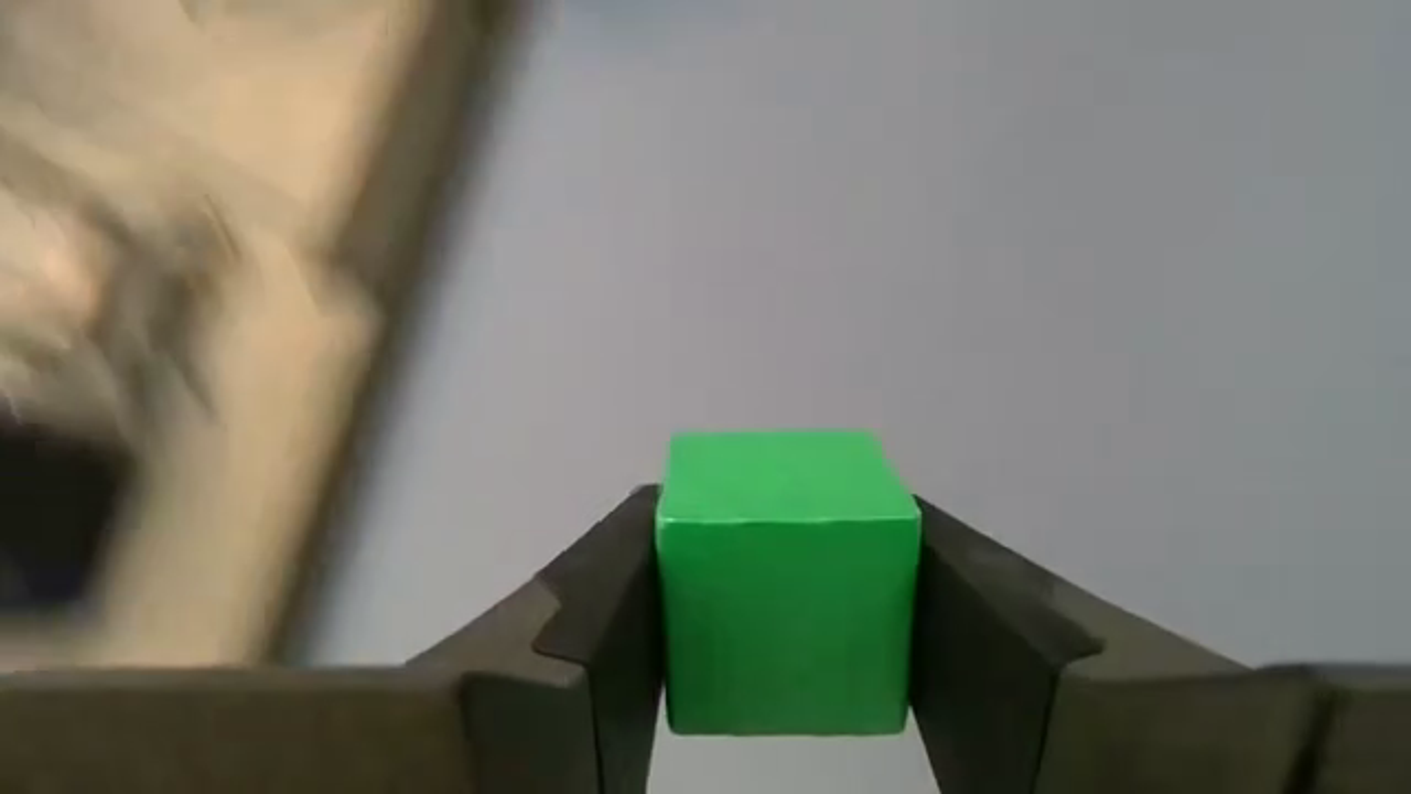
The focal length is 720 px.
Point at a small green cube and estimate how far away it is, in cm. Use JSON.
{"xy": [788, 578], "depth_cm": 8.1}
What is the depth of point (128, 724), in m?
0.035
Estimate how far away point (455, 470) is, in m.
0.324
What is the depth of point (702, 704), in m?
0.085
